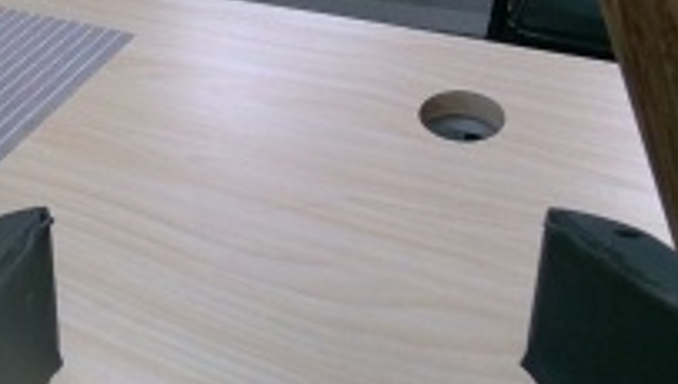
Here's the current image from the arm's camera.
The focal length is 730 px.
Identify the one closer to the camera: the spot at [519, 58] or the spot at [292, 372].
the spot at [292, 372]

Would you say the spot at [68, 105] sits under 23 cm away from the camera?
no

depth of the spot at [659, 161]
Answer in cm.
16.2 cm

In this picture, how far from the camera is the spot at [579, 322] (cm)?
9.2 cm

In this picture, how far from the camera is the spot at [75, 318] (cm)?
33.7 cm

